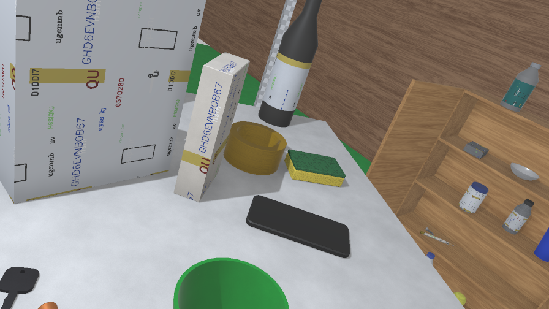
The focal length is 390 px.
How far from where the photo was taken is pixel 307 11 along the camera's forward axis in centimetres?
77.2

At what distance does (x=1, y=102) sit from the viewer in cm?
40.5

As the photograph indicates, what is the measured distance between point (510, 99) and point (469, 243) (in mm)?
622

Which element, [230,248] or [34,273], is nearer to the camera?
[34,273]

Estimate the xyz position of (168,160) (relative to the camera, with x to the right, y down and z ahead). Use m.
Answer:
(-0.153, 0.008, 0.566)

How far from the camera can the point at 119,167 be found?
0.51 metres

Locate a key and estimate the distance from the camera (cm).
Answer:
[17,283], 34.7 cm

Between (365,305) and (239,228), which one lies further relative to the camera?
(239,228)

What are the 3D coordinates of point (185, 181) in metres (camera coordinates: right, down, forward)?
(-0.119, 0.037, 0.525)

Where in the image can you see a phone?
[299, 226]

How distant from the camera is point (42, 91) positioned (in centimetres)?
39.0

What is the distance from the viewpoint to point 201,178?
51.9 cm

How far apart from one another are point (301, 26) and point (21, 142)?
1.786ft

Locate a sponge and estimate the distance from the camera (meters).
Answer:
(314, 168), 0.676 meters

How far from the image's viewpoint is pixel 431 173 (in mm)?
1668

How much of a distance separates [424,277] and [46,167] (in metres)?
0.50

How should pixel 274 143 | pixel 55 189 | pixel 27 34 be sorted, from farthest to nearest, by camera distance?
pixel 274 143 > pixel 55 189 > pixel 27 34

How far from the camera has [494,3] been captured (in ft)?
8.06

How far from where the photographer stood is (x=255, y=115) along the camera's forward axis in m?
0.88

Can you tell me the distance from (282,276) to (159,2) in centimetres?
34.2
